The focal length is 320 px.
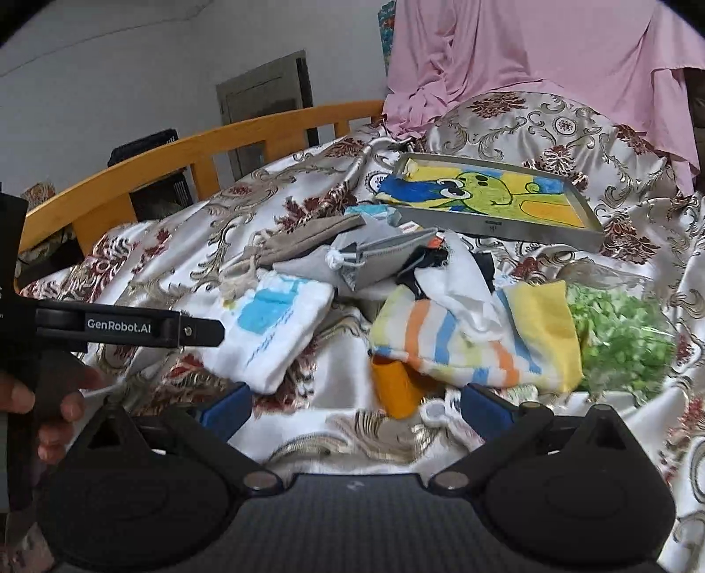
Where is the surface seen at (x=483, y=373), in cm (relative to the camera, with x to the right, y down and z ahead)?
(8.3, 4.4, 20.1)

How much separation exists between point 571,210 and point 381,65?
1172mm

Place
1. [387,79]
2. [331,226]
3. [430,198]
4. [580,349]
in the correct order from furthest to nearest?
1. [387,79]
2. [430,198]
3. [331,226]
4. [580,349]

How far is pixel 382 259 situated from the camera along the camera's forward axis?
0.882ft

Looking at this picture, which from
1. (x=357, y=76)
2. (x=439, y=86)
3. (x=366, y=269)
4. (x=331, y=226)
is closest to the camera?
(x=366, y=269)

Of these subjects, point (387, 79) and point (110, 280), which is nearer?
point (110, 280)

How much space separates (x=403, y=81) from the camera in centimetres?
107.6

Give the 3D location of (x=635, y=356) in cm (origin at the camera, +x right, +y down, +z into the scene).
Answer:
(21.5, 3.9, 18.2)

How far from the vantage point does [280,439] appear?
0.609ft

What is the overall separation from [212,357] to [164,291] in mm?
131

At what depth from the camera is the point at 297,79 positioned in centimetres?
143.3

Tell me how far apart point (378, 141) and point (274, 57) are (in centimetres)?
148.9

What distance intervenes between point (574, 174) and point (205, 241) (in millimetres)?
699

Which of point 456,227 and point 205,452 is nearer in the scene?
point 205,452

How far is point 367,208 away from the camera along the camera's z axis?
0.396 metres

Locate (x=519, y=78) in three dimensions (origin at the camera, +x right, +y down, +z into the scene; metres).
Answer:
(0.521, -0.730, 0.766)

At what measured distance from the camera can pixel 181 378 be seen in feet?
0.788

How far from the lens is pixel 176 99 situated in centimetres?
181.2

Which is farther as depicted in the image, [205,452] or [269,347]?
[269,347]

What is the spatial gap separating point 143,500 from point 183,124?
105.34 inches

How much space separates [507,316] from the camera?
0.259 meters

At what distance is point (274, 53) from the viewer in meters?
1.441

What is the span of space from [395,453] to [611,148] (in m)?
0.745
